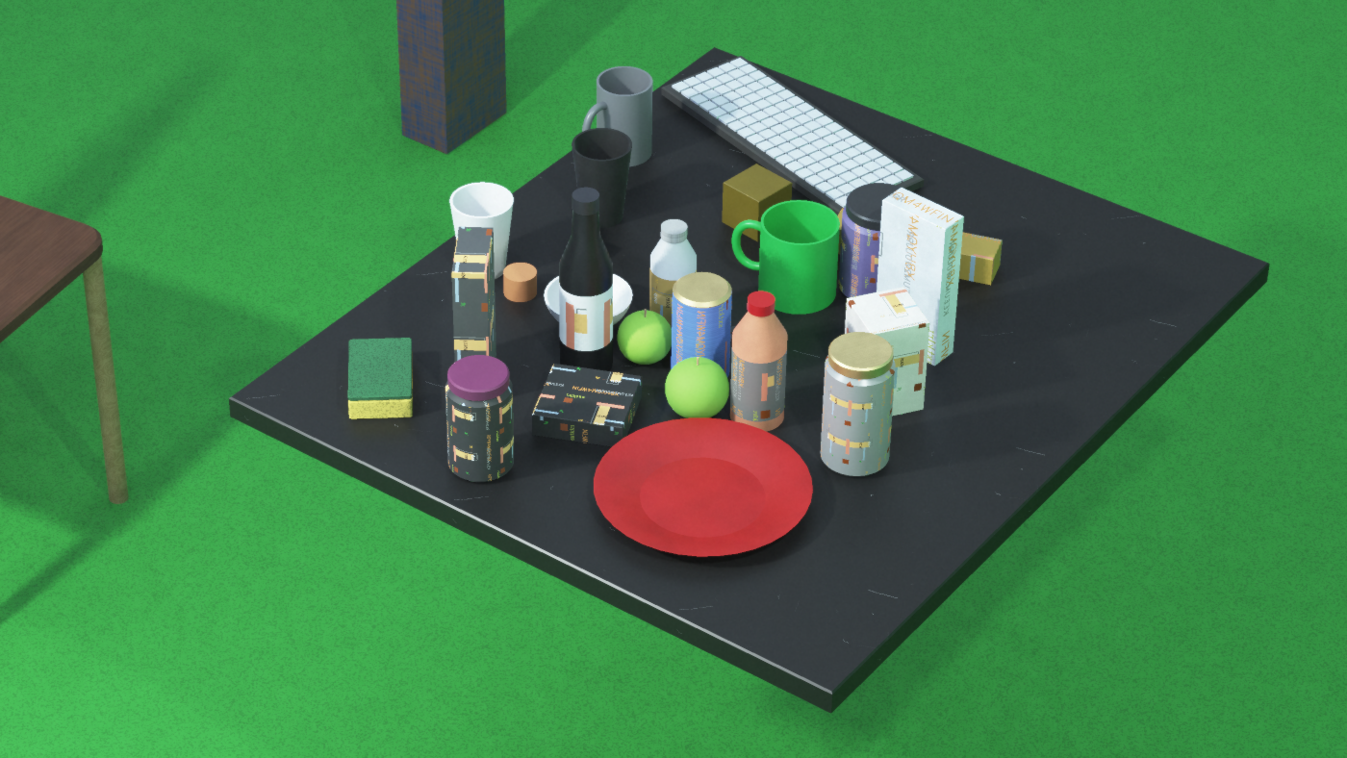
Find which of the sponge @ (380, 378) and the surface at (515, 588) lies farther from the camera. The surface at (515, 588)
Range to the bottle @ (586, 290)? 3.63 m
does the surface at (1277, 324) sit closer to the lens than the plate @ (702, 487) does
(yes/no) No
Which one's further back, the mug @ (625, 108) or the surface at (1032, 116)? The surface at (1032, 116)
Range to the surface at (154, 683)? 4.45 m
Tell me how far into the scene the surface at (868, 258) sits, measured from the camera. 3.77 m
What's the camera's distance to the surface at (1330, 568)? 4.67 m
